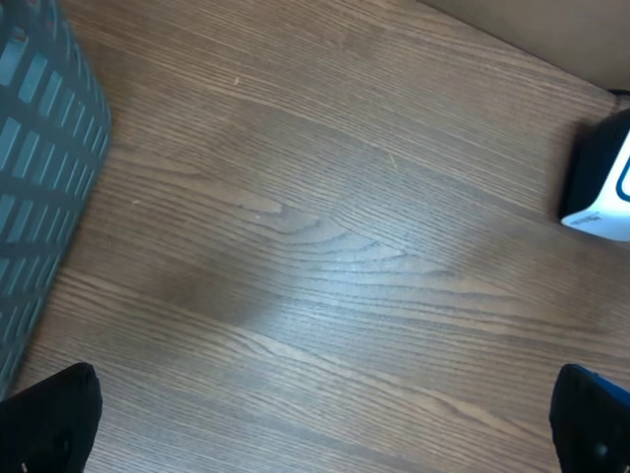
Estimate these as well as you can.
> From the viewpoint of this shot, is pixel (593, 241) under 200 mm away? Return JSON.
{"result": false}
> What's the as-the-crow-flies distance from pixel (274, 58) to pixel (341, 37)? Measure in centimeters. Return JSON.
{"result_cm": 7.3}
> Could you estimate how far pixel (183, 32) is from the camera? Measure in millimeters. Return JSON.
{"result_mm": 411}
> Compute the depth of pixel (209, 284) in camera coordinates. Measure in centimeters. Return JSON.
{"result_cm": 40.1}
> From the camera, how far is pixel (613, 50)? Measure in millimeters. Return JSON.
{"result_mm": 420}
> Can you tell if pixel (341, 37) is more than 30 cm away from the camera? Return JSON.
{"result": true}
